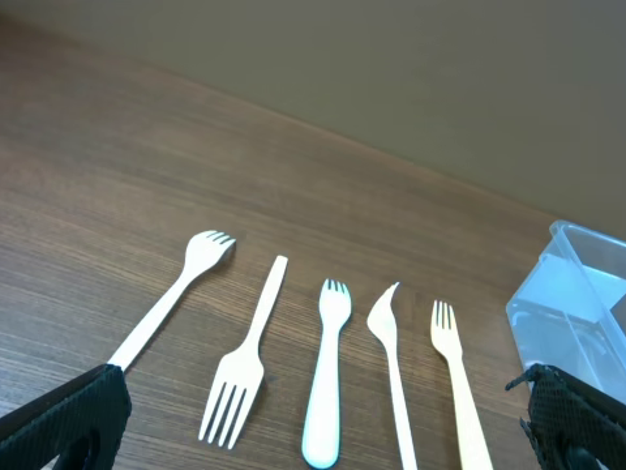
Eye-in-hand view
1. What is the depth gap between the gripper fingertips and the white plastic fork at column 209, row 243, along the approach direction only? (in centimetres) Roughly is fine. Digits only.
23
2. Which side of the fingers is the white plastic fork at column 209, row 243 on, and how far over? (in centimetres) Roughly is fine. Digits only. Count left as positive.
+10
